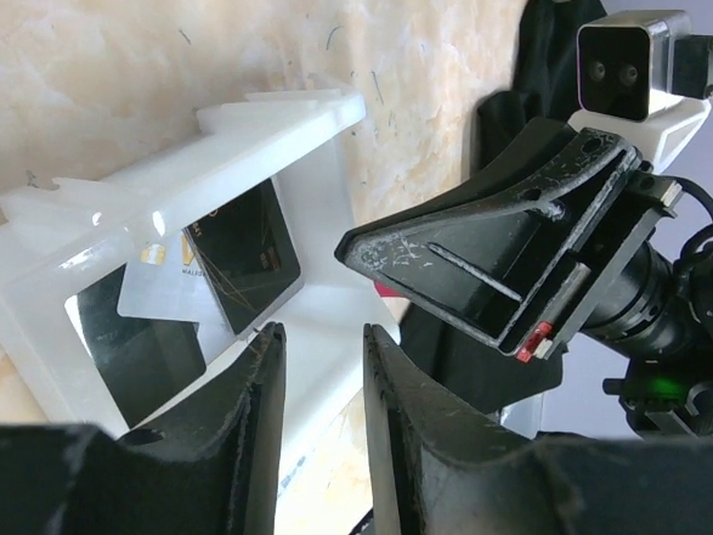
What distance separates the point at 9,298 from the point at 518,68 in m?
0.535

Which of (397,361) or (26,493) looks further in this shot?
(397,361)

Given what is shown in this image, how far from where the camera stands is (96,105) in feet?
0.631

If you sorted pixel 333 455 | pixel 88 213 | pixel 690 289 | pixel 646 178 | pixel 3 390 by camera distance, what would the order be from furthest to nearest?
pixel 333 455
pixel 690 289
pixel 646 178
pixel 3 390
pixel 88 213

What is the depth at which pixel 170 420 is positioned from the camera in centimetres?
8.1

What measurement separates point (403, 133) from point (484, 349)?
0.219m

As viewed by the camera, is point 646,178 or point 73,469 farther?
point 646,178

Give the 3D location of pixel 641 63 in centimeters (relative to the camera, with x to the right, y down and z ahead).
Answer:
(12.0, -8.6, 22.8)

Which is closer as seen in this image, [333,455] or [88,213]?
[88,213]

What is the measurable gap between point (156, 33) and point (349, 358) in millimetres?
160

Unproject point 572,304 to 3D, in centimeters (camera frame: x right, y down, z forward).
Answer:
(9.1, 1.6, 22.7)

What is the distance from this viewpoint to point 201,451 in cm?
6.4

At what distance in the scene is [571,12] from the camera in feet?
1.846

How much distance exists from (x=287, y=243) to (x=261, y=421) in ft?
0.596

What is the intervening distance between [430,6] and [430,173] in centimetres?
12.1

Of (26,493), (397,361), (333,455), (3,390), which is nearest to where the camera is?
(26,493)

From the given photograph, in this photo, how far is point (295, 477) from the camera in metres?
0.338

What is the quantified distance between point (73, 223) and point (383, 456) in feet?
0.336

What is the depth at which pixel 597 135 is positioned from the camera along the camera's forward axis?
0.220m

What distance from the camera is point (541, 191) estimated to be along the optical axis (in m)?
0.213

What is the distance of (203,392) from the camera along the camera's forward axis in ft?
0.312

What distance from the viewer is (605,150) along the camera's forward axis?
0.213 m

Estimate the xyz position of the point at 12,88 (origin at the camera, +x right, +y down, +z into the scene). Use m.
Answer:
(-0.115, -0.060, 0.168)
